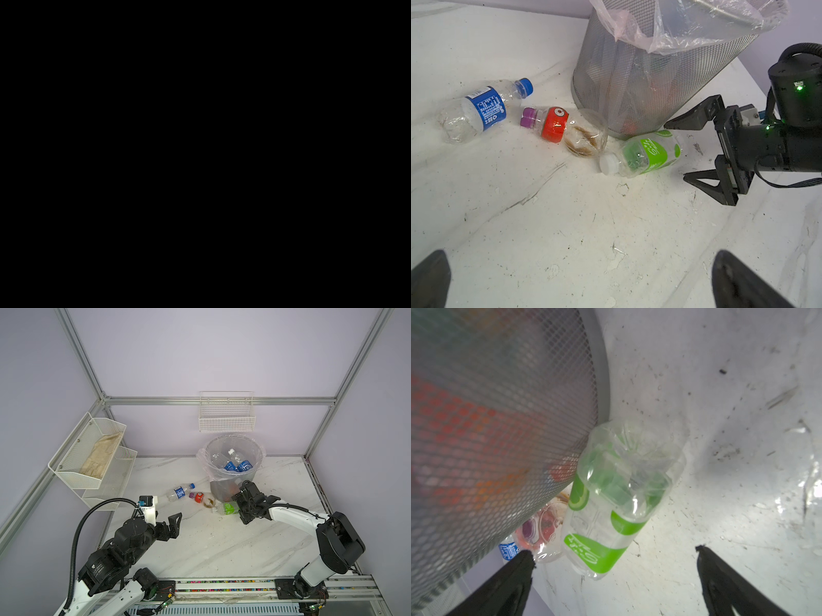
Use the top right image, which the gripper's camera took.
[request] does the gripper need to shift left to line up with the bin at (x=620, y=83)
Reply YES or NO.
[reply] NO
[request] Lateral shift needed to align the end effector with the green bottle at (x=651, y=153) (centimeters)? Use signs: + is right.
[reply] +11.6
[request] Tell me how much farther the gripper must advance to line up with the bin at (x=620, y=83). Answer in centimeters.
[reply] 32.1
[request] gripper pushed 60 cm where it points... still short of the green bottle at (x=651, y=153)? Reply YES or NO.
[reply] NO
